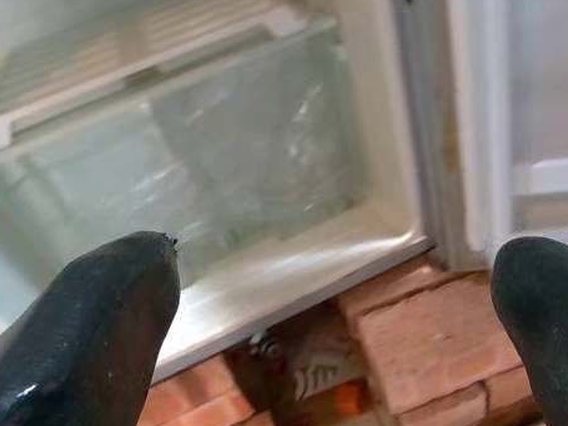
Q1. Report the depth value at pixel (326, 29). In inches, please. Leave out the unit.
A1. 18.8

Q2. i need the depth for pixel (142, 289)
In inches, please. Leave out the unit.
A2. 3.2

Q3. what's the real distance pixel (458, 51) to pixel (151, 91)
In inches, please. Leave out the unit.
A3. 10.4

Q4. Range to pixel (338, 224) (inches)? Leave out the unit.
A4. 23.3

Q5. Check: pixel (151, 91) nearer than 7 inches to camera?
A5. no

